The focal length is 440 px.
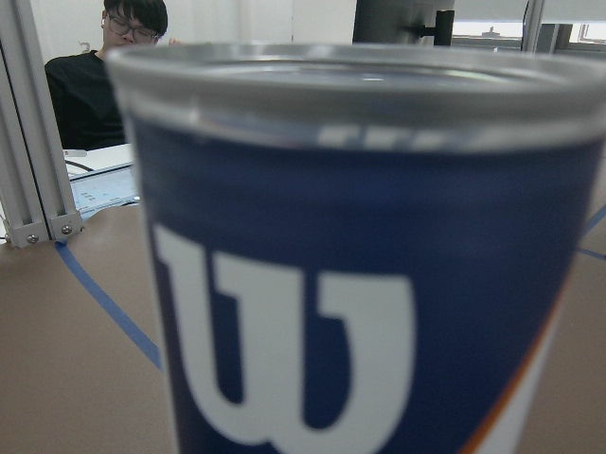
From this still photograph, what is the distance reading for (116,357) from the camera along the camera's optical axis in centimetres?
31.2

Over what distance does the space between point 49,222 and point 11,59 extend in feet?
0.519

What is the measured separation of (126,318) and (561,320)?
1.145ft

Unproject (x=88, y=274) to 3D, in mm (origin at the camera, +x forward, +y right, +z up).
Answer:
(408, -199, -43)

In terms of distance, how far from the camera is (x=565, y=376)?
0.298 meters

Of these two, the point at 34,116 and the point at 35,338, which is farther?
the point at 34,116

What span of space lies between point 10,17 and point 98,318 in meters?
0.272

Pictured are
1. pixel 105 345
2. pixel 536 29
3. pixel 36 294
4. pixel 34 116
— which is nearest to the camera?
pixel 105 345

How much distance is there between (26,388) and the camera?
285 mm

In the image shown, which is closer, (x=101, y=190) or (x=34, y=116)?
(x=34, y=116)

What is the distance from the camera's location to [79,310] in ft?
1.181

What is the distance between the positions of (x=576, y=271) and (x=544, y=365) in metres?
0.161

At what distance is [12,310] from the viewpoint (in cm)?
35.8

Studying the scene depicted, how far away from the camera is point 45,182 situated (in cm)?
43.7

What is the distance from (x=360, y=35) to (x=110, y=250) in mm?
662

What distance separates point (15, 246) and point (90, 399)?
0.243 meters

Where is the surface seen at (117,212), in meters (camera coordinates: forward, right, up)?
(0.529, -0.223, 0.020)

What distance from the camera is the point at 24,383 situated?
28.9 cm

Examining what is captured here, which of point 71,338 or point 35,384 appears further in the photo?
point 71,338

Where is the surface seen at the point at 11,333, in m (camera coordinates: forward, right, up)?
(0.333, -0.222, -0.080)

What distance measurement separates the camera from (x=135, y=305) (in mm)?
366

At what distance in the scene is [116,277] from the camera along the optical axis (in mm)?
404

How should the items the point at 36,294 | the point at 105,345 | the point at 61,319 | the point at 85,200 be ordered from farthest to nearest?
the point at 85,200 > the point at 36,294 > the point at 61,319 > the point at 105,345
